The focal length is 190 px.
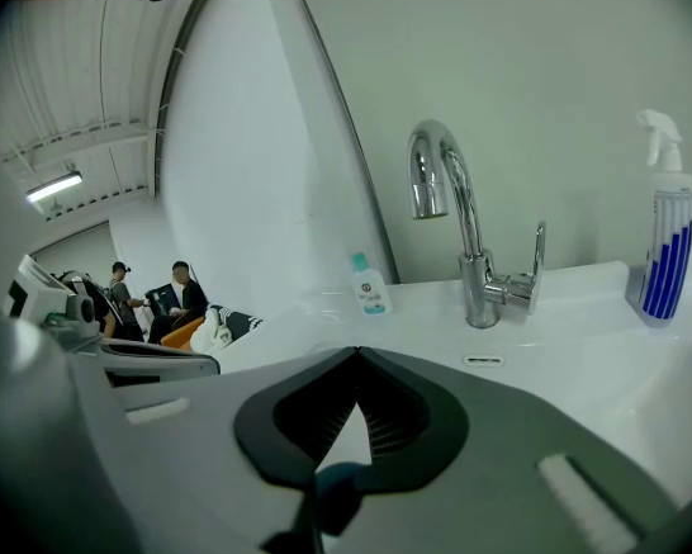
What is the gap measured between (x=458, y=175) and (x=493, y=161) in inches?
10.30

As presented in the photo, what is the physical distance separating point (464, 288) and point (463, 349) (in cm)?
8.5

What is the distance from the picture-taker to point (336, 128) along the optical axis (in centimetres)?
43.1

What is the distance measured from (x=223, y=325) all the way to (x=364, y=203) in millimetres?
1399

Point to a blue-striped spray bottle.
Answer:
(666,238)

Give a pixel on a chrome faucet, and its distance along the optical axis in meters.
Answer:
[468, 231], 0.201 meters

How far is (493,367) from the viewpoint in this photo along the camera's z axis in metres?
0.20

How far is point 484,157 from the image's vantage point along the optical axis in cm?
30.4

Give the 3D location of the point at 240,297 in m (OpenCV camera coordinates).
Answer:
(-0.631, 0.127, 1.083)

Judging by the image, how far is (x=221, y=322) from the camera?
1.42 m

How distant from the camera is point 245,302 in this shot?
1053 millimetres

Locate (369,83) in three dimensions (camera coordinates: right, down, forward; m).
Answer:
(0.053, -0.513, 0.363)

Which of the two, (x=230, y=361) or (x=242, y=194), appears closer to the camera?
(x=230, y=361)

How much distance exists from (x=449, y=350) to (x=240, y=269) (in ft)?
3.12

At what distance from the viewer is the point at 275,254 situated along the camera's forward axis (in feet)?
2.06

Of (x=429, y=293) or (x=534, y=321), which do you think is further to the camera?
(x=429, y=293)

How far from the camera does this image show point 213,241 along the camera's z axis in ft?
3.46

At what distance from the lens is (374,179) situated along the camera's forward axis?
0.48m
